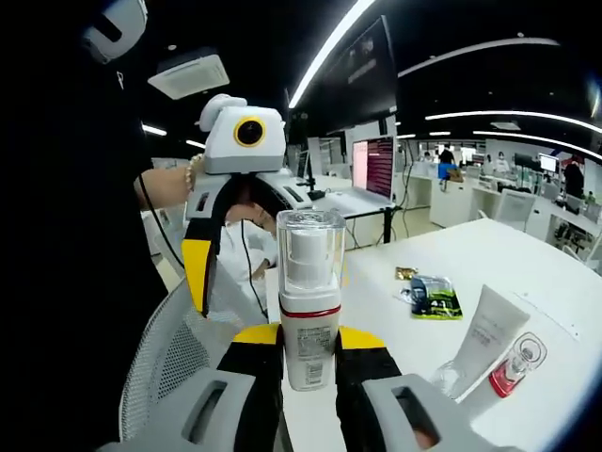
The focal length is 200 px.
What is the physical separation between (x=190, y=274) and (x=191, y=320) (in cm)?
17.2

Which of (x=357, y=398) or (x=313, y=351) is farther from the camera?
(x=313, y=351)

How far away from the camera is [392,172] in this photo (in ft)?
2.009

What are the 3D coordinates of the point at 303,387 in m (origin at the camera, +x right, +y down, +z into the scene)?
(-0.006, 0.097, 0.098)

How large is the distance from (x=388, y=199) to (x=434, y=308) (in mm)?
426

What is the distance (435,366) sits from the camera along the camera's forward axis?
22.0cm

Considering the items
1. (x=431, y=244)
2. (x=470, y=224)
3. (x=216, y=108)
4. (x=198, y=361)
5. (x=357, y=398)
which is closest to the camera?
(x=357, y=398)

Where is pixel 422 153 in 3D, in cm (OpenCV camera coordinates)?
(302.2, -225.5, 452.1)

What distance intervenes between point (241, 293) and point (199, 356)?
0.540 ft

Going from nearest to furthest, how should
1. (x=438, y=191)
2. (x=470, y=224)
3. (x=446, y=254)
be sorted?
1. (x=446, y=254)
2. (x=470, y=224)
3. (x=438, y=191)

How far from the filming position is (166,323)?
174 mm

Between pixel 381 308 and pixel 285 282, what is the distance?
36.6 cm

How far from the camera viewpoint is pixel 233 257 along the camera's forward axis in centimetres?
76.8

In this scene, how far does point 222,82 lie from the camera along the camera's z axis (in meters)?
1.985

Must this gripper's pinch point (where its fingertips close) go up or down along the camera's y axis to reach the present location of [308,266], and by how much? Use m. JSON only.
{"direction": "up", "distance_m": 0.043}

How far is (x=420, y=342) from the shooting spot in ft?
0.907

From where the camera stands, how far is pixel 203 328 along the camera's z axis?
0.241m

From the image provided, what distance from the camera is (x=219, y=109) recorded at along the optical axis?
14.0 centimetres

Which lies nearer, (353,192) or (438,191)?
(353,192)

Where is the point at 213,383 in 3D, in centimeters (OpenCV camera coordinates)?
(-3.4, 5.1, 4.7)

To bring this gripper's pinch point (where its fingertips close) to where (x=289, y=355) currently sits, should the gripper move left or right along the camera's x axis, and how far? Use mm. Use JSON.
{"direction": "left", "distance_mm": 24}

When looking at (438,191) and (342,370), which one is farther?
(438,191)

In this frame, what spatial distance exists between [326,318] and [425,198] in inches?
161.83

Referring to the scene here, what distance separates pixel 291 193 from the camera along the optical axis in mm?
178

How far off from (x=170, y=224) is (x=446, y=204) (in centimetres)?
313.0

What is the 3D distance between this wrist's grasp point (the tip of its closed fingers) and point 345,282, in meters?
0.376

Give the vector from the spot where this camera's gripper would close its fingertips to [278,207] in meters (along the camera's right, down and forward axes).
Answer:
(-0.042, -0.080, 0.047)
